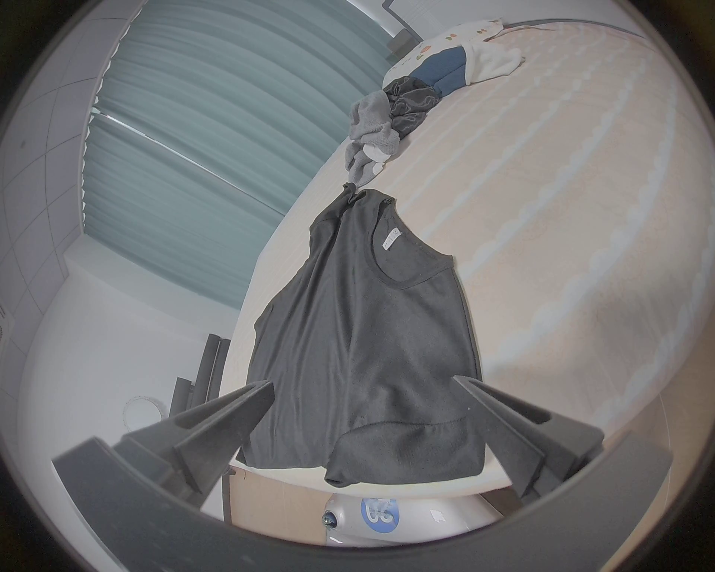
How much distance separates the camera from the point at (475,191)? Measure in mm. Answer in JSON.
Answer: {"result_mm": 179}
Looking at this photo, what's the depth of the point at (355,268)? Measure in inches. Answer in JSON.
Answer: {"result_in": 11.1}
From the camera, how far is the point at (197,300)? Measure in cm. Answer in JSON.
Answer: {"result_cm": 208.6}
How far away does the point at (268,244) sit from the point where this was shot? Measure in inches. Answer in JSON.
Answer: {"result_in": 52.4}
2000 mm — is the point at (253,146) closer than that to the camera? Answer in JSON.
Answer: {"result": true}
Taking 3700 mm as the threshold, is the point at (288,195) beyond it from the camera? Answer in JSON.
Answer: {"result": false}
